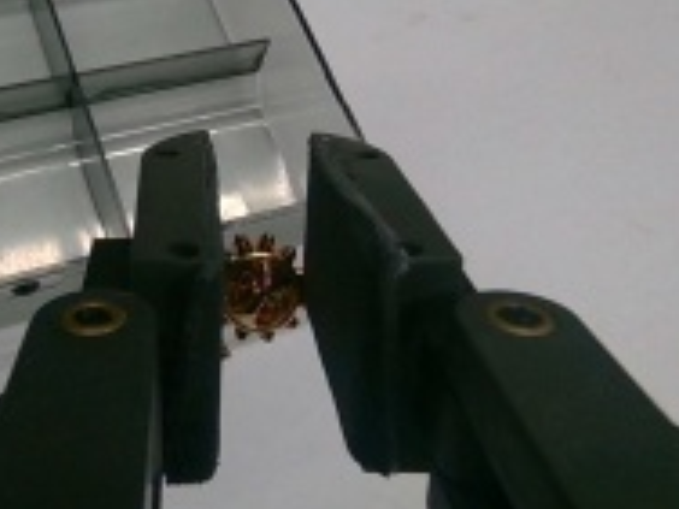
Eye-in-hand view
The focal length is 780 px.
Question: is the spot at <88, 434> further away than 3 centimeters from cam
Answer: yes

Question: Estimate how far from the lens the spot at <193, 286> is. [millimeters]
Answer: 79 millimeters

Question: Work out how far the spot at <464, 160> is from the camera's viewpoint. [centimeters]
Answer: 26.7 centimeters

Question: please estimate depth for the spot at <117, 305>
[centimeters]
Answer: 7.4 centimeters

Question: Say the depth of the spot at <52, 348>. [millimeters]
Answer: 67 millimeters

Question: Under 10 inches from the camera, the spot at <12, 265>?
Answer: yes

